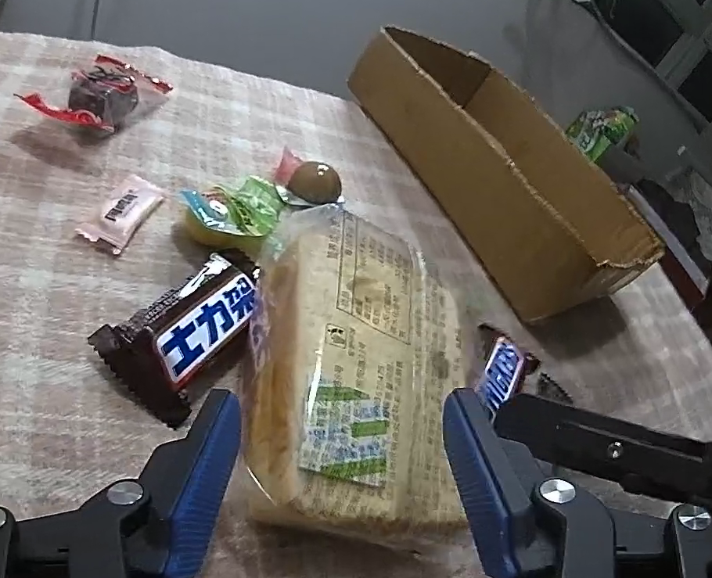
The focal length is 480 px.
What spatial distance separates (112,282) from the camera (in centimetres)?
16.8

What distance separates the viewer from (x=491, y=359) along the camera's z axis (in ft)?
0.72

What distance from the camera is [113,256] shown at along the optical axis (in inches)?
6.87

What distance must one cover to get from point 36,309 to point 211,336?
0.218 feet

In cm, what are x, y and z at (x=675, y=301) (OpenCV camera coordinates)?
(35.8, 1.6, 45.3)

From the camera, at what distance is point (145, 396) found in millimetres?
142

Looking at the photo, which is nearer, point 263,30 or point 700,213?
point 263,30

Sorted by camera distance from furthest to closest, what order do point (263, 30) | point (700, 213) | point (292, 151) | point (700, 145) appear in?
point (700, 213)
point (700, 145)
point (263, 30)
point (292, 151)

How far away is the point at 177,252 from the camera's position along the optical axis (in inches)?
7.57

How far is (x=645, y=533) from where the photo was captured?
67 millimetres

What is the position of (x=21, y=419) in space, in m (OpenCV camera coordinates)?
(-0.103, 0.041, 0.118)

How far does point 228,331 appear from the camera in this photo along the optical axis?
6.34 inches

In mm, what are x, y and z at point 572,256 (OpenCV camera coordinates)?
(118, -17, 244)

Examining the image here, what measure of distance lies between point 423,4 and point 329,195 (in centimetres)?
59.2

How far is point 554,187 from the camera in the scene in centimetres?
40.7

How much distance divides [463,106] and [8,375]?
1.510ft

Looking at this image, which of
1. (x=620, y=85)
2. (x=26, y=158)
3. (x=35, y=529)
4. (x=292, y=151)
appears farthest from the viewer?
(x=620, y=85)

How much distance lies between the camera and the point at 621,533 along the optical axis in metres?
0.07

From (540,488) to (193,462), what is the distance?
0.215 ft

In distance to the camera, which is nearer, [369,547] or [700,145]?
[369,547]

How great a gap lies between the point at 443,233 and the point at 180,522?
255 millimetres

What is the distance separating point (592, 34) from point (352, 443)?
3.101 feet

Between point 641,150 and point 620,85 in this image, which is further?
point 641,150
